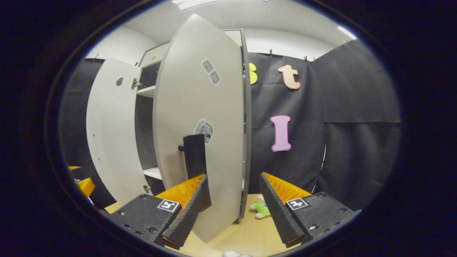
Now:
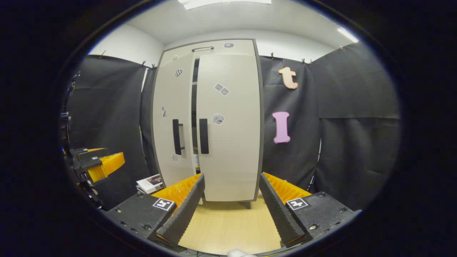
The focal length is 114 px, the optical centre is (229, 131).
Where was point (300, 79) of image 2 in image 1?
[303, 78]
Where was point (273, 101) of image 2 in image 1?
[272, 103]
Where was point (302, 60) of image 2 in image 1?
[305, 58]
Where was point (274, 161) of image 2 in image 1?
[272, 171]
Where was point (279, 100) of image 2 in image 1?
[279, 102]
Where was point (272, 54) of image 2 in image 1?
[270, 51]
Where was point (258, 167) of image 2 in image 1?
[243, 189]
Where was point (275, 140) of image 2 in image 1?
[274, 148]
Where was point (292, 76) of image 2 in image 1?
[294, 75]
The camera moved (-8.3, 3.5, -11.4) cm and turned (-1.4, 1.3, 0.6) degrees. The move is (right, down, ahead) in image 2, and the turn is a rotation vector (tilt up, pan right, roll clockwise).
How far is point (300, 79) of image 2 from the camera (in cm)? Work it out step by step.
Same point in image 1: (303, 78)
Lens distortion: too large to triangulate
Estimated depth ≈ 88.1 cm
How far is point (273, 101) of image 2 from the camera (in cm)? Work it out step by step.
Same point in image 1: (272, 103)
Lens distortion: too large to triangulate
Estimated depth ≈ 97.1 cm
